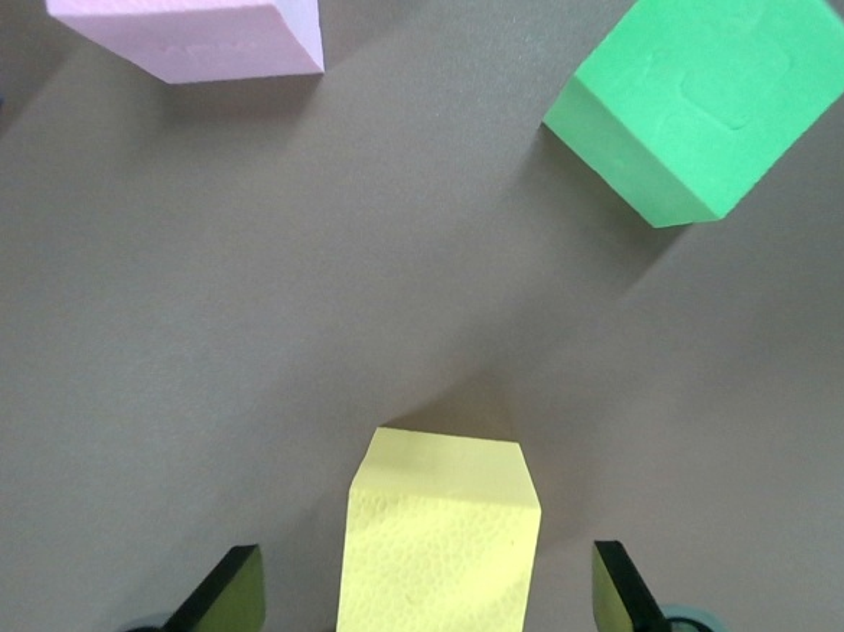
Question: If the gripper ignored the item closer to the image's bottom edge, which of the purple block at (181, 39) or the yellow block at (443, 512) would it pick?
Answer: the purple block

Question: Which horizontal direction in the image must a gripper holding the yellow block at (443, 512) go to deliver it to the purple block at (181, 39), right or left?
Answer: left

Question: If the yellow block at (443, 512) were shoved sideways into the purple block at (181, 39), which side of the yellow block at (443, 512) would take the hit, left or right, as the camera sees it?
Answer: left

Question: In image coordinates where y increases downward, which object has the bigger y value: the yellow block at (443, 512) or the purple block at (181, 39)?
Answer: the yellow block

